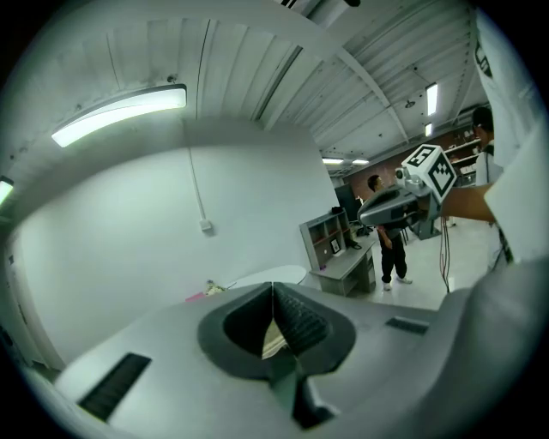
Which of the table at (267, 276) and pixel (347, 136) is at the greater distance from the camera? Answer in a sentence.
Of the table at (267, 276) and pixel (347, 136), the one farther from the camera is pixel (347, 136).
From where this photo was taken, how far away is pixel (265, 197), in m? Answer in a sentence.
The camera is separated from pixel (265, 197) by 1.36 m.
Depth to pixel (366, 285), please. Answer in m. Answer in a sentence.
Pixel (366, 285) lies at roughly 1.46 m from the camera.
Looking at this photo, what's the depth of pixel (235, 140), in m? Answer in a sentence.
The distance from the camera to pixel (235, 140) comes out to 1.30 m.
What depth would a depth sensor at the camera report for pixel (316, 184), in m? Answer in a sentence.
Measured from the camera, pixel (316, 184) is 1.78 m away.
What's the camera's distance to pixel (274, 161), in m? Answer in a sentence.
Judging by eye, pixel (274, 161) is 1.49 m from the camera.
